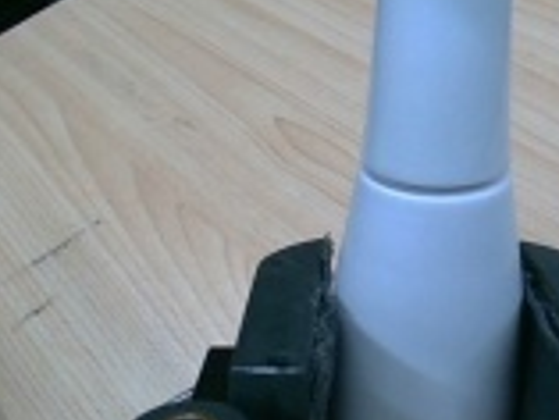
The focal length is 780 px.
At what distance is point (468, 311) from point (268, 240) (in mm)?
188

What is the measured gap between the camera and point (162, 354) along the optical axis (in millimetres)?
248

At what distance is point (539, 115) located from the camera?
0.288 m

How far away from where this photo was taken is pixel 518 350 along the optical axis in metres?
0.090

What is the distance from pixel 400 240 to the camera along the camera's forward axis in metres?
0.083

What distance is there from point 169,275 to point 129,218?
0.034 metres

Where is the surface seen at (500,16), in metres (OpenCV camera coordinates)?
(0.023, -0.020, 0.079)

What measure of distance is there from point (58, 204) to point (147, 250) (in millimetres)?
48

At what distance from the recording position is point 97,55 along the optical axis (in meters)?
0.369

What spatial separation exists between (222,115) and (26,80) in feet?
0.335

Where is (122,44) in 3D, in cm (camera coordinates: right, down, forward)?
(-7.1, -7.6, 37.0)

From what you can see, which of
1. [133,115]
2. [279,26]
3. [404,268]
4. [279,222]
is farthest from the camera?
[279,26]

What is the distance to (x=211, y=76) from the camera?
34.0cm

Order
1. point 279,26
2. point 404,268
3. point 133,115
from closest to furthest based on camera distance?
point 404,268 → point 133,115 → point 279,26

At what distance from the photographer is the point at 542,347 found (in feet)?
0.274

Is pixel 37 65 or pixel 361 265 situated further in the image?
pixel 37 65

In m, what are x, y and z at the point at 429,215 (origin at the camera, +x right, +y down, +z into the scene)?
(0.016, 0.001, 0.082)

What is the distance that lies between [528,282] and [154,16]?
0.319 meters

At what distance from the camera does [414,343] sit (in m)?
0.085

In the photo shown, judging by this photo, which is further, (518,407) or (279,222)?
(279,222)

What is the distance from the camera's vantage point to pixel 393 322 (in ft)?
0.280

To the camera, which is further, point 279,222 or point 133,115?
point 133,115
